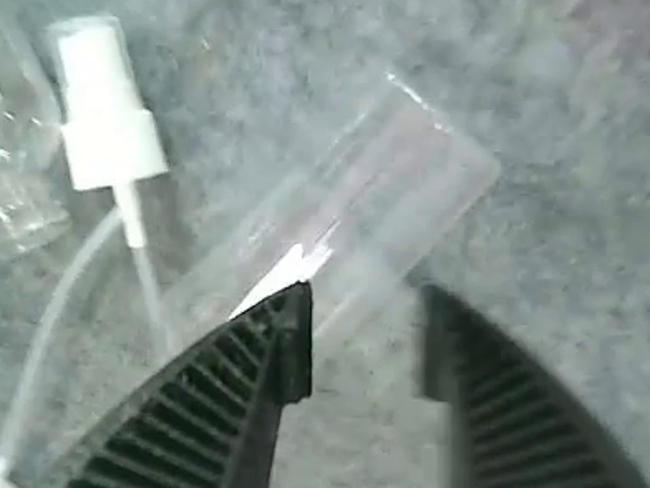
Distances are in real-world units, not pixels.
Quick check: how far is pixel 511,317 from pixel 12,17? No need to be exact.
Approximately 16 cm
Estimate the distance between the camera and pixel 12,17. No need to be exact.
Approximately 20 cm
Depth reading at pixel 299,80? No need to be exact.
Approximately 20 cm
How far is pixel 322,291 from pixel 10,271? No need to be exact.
Approximately 9 cm
